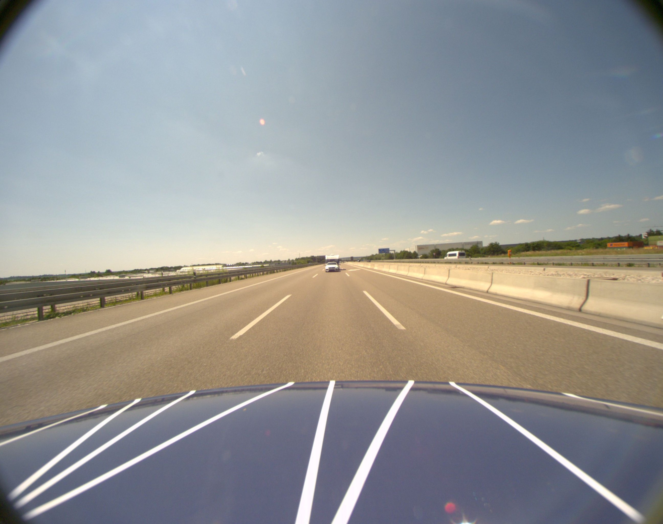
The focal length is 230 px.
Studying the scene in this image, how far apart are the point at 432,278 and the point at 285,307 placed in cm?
1042

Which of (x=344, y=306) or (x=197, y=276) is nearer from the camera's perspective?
(x=344, y=306)

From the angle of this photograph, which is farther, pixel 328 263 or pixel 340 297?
pixel 328 263

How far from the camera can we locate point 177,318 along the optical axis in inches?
294

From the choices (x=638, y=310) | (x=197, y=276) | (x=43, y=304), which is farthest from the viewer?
(x=197, y=276)

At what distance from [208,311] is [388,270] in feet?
71.3

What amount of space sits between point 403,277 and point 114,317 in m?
17.8

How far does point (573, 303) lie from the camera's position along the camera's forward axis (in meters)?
6.17

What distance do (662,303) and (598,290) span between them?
110 centimetres

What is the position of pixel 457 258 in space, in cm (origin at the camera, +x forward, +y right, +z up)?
(5071, 2728, 140)

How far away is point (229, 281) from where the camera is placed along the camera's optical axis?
878 inches

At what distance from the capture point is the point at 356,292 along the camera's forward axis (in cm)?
1189

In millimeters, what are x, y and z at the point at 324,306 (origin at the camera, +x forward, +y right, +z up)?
(8450, -302, -1515)

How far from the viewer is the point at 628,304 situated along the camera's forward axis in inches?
198

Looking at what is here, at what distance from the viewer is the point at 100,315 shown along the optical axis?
837 centimetres

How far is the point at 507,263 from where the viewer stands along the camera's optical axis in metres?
34.0

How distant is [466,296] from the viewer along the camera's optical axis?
9.33m

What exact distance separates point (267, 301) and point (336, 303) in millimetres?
3247

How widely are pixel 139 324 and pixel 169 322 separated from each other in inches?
34.4

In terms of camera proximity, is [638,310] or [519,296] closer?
[638,310]

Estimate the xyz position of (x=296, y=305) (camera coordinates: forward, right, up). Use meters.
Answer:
(8.96, -1.38, -1.56)

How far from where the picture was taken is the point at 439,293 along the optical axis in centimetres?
1040

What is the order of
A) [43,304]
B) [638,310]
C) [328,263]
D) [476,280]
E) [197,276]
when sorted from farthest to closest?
[328,263], [197,276], [476,280], [43,304], [638,310]
